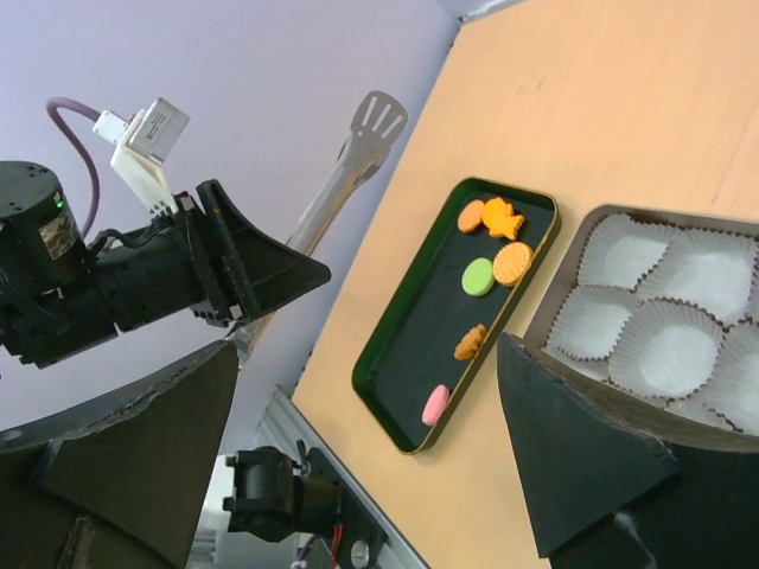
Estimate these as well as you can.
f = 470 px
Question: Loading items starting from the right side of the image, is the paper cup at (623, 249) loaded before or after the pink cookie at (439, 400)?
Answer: before

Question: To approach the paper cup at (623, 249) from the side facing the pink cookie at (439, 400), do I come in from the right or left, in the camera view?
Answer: left

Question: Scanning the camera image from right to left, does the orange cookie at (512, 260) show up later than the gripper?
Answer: no

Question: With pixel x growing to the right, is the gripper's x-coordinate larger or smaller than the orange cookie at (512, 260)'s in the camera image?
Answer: smaller

